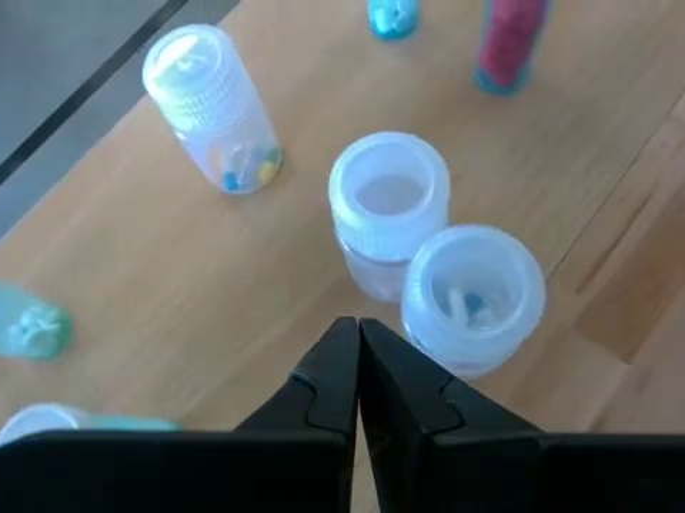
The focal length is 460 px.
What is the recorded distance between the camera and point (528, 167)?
180mm

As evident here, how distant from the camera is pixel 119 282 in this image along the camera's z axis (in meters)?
0.19

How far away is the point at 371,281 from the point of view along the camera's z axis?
15.2 cm

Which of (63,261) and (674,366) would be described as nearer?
(63,261)

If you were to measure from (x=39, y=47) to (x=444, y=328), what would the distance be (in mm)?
2134

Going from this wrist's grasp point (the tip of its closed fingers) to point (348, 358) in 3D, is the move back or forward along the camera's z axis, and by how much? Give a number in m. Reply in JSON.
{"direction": "back", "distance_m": 0.028}

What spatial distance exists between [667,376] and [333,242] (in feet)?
0.76

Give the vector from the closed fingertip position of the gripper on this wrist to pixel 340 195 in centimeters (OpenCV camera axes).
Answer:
(-0.6, -3.5, 0.9)

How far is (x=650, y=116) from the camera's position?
0.593 ft

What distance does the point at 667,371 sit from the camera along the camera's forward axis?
0.28 metres

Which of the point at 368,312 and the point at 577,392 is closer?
the point at 368,312

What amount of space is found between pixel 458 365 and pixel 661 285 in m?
0.24

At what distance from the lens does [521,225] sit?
17.3cm

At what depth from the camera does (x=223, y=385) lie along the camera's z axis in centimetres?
16.6

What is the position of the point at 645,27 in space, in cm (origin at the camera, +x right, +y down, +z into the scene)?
(12.4, -9.4, 19.3)

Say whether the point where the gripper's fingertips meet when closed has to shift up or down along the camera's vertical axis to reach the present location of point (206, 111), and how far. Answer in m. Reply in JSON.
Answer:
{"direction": "up", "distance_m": 0.068}

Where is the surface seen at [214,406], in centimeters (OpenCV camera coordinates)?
(-4.6, 5.4, 16.4)

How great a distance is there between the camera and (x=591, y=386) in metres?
0.28

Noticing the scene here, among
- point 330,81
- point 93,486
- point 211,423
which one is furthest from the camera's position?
point 330,81

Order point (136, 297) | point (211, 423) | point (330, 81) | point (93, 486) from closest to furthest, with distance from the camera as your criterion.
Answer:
point (93, 486) < point (211, 423) < point (136, 297) < point (330, 81)

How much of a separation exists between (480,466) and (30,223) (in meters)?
0.22

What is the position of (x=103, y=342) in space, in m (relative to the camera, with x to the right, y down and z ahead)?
(-0.095, 0.034, 0.178)

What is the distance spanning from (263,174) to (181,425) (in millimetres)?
101

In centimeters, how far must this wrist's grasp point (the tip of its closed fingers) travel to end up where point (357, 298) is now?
6.1

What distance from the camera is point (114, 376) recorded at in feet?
0.56

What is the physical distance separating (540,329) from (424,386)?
254mm

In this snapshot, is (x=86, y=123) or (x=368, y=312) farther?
(x=86, y=123)
